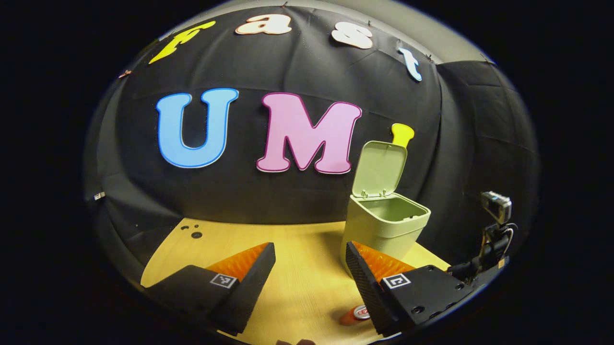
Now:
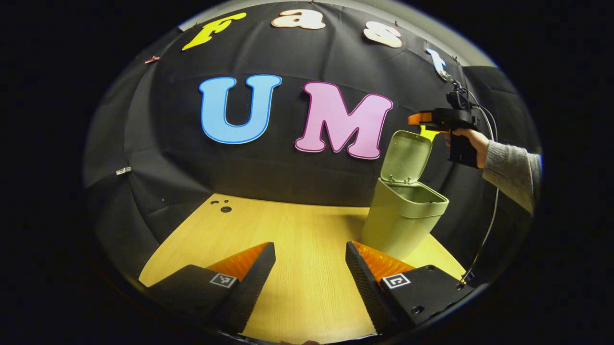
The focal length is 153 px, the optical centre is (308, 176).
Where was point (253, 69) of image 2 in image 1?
[210, 83]
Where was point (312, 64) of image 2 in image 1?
[271, 73]
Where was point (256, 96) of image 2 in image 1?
[211, 113]
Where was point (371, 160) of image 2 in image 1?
[342, 175]
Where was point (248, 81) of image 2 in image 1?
[203, 97]
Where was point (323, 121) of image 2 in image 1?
[285, 137]
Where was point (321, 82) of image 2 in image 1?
[281, 92]
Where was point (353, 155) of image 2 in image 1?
[321, 172]
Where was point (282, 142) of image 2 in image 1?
[243, 162]
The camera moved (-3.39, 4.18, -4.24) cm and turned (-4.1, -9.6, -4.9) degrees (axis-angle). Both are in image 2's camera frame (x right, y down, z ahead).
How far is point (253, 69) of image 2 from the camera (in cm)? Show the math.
Match in image 1: (210, 83)
Lens distortion: too large to triangulate
Estimated depth: about 38.6 cm
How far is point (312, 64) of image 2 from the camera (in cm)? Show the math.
Match in image 1: (271, 73)
Lens distortion: too large to triangulate
Estimated depth: about 40.0 cm
